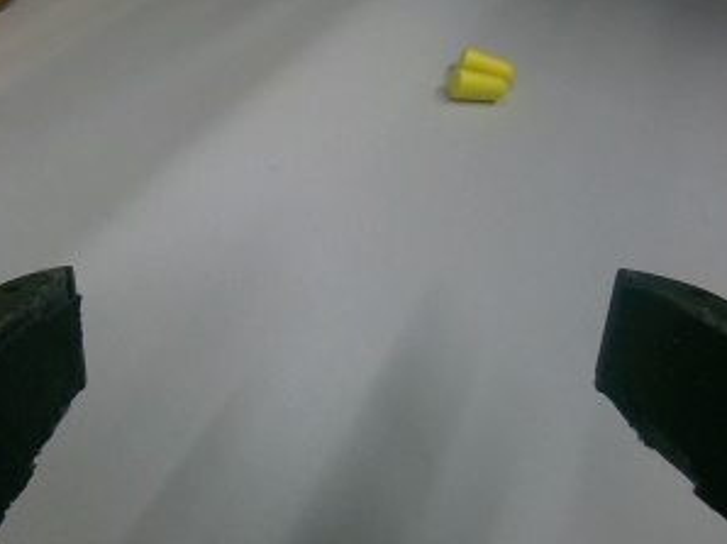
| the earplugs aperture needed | 24 mm |
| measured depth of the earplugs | 222 mm |
